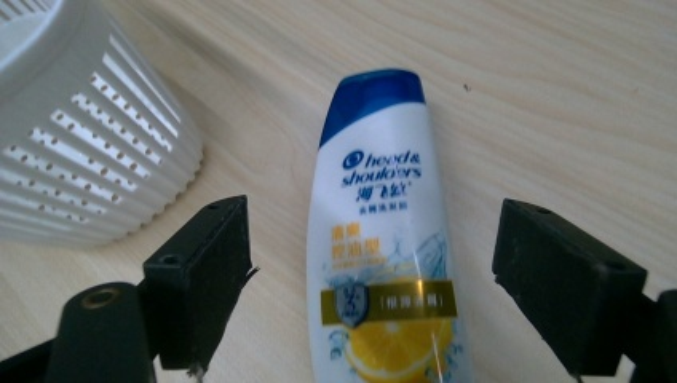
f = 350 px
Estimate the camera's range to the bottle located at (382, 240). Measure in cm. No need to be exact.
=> 13 cm
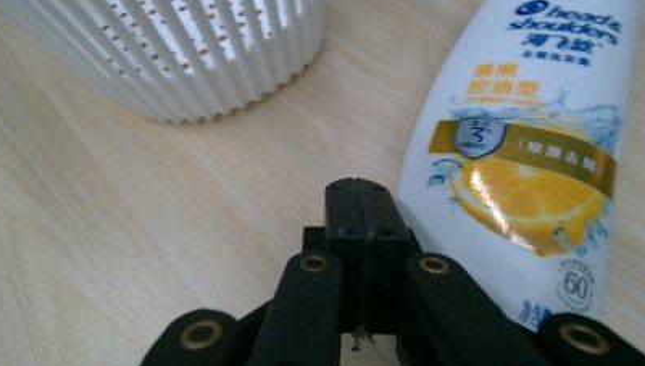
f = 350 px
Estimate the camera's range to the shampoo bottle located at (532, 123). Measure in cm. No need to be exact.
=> 10 cm
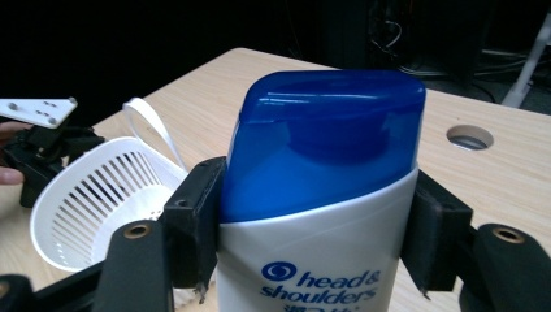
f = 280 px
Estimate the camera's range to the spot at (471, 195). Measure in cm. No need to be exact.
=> 29 cm
